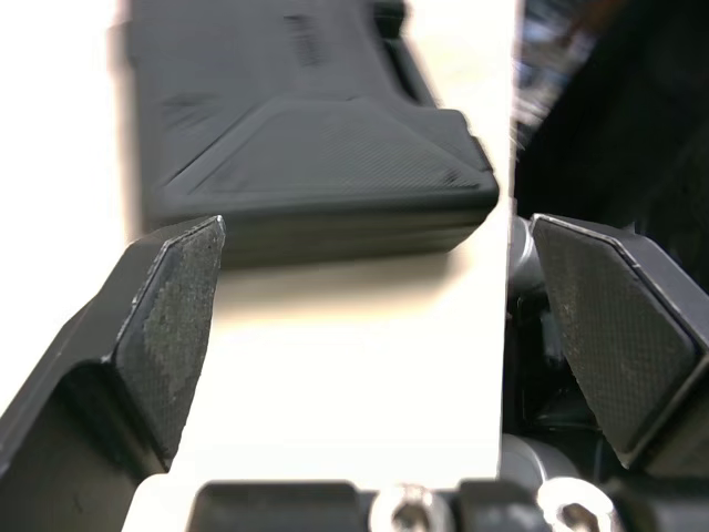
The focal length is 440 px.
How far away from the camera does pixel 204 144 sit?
0.166 meters

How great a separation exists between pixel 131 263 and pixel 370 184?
0.123m

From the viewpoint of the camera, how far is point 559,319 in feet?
0.292

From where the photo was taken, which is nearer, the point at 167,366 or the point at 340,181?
the point at 167,366

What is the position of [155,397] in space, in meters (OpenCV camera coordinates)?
(-0.030, 0.020, 0.065)

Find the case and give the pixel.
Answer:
[299,143]

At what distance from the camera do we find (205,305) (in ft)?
0.292

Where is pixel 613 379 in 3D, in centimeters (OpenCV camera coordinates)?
(4.3, 1.9, 7.1)

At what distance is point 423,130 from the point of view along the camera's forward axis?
202mm

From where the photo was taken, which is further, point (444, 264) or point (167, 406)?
point (444, 264)

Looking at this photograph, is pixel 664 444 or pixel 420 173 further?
pixel 420 173

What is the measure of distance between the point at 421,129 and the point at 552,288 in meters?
0.129

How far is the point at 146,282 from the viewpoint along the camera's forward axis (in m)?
0.064

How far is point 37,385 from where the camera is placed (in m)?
0.053

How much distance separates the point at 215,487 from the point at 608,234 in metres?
0.074

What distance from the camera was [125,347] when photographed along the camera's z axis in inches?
2.27

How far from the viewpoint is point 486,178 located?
202mm

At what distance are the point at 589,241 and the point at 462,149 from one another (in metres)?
0.137
